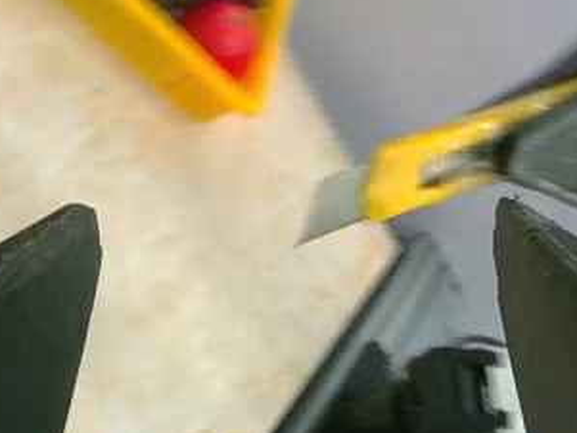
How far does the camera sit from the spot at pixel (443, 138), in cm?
22 cm
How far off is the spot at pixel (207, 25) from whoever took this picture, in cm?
62 cm
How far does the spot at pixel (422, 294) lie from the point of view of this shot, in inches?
34 in
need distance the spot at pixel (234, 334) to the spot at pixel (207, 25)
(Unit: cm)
26 cm
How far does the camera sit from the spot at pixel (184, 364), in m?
0.57 m
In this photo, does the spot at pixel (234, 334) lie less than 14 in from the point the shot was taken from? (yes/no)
no
